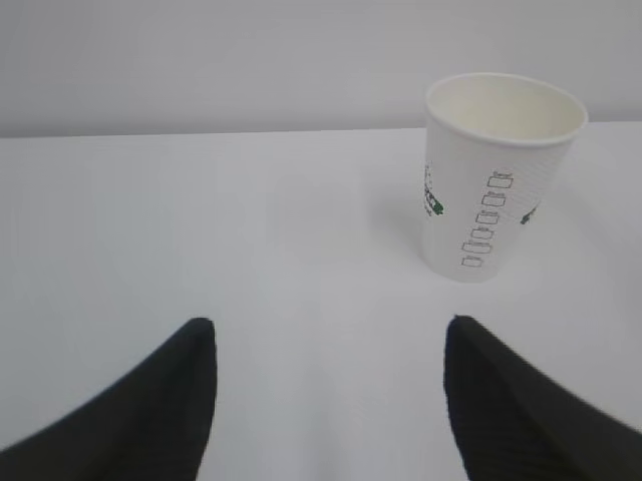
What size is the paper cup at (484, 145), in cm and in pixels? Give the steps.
Physical size ≈ 12.8 cm
Endpoints: (424, 254), (523, 77)
Apparent size = √((523 − 424)² + (254 − 77)²) = 203 px
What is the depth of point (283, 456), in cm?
24.0
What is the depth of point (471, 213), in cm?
28.7
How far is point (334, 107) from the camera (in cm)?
49.9
